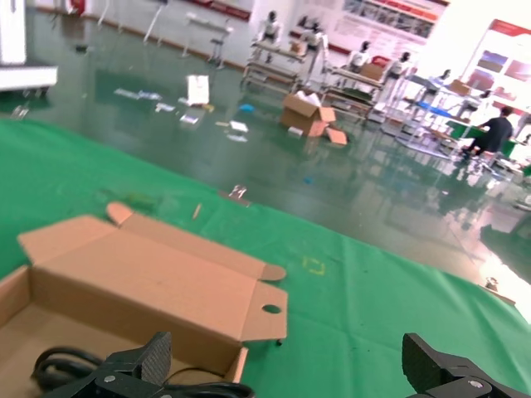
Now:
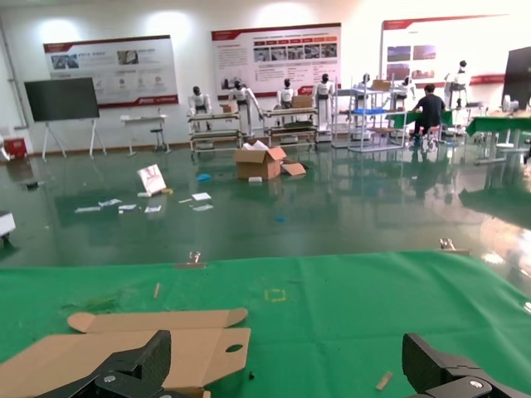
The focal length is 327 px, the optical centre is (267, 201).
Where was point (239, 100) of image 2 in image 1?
[310, 44]
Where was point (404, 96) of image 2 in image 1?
[474, 108]
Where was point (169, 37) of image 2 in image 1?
out of view
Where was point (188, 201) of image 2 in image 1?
[224, 126]
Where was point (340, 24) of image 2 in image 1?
[447, 4]
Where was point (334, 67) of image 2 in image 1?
[419, 49]
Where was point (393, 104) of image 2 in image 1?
[460, 112]
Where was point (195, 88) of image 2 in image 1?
[272, 13]
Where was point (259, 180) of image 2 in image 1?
[299, 133]
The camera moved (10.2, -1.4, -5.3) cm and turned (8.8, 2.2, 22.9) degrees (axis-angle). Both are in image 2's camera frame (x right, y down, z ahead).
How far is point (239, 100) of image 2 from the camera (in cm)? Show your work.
Same point in image 1: (310, 44)
Lens distortion: small
Corrected for the turn = (310, 44) rotated by (-8.8, -2.2, -22.9) degrees = (244, 99)
Shift in x = 244 - 239 = 5 px, too small to triangulate
Depth by eye ≈ 647.4 cm
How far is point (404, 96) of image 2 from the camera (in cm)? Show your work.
Same point in image 1: (474, 108)
Lens distortion: small
Corrected for the turn = (474, 108) rotated by (-8.8, -2.2, -22.9) degrees = (409, 95)
Shift in x = 409 - 404 = 5 px, too small to triangulate
Depth by eye ≈ 629.7 cm
